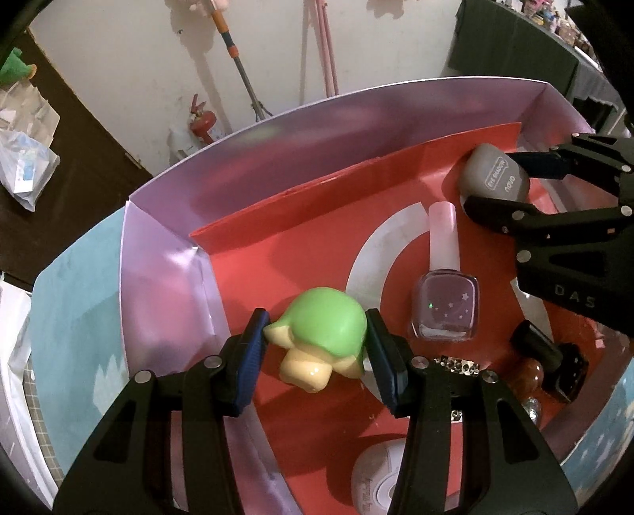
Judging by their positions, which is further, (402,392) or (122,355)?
(122,355)

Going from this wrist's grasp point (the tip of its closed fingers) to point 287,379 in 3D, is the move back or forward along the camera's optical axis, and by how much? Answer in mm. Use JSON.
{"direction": "back", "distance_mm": 39}

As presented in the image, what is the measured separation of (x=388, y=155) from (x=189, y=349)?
14.7 cm

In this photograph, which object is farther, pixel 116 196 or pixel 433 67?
pixel 433 67

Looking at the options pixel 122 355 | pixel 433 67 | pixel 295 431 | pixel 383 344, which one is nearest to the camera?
pixel 383 344

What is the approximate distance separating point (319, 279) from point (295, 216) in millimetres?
39

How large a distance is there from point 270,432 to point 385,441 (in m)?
0.06

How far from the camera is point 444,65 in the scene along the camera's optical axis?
3.098ft

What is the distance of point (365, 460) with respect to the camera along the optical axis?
8.1 cm

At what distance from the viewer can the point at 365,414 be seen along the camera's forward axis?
0.11m

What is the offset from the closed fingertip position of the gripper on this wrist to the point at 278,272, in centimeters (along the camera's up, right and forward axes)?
(2.4, -2.1, 0.9)

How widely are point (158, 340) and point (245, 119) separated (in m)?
1.22

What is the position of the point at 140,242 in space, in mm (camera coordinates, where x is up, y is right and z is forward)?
(5, -85, 97)

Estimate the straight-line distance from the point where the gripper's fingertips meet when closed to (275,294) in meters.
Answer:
0.03

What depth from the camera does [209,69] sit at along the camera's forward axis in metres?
0.73

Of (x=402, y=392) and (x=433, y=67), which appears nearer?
(x=402, y=392)

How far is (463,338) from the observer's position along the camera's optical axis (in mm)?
99

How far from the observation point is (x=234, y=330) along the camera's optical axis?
0.435 feet

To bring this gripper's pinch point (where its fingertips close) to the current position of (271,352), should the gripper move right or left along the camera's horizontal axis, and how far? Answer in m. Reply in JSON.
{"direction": "left", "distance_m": 0.024}

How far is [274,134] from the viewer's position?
10.1 cm

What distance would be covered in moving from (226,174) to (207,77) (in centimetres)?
103.5

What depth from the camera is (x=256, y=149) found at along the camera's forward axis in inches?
4.15

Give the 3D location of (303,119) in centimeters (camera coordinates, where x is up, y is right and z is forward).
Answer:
(6.1, -0.5, 9.9)

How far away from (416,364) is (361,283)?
0.205 ft

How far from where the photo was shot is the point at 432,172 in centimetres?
14.4

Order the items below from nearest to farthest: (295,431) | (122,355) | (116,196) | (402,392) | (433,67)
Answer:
(402,392) < (295,431) < (122,355) < (116,196) < (433,67)

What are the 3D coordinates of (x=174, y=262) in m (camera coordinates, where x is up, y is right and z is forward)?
(-0.006, -0.078, 0.120)
